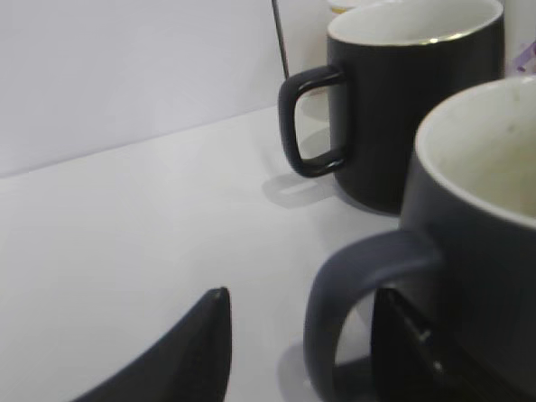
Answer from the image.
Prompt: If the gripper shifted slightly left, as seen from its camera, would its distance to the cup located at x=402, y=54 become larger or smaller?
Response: larger

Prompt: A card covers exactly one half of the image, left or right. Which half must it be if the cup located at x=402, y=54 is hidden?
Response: right

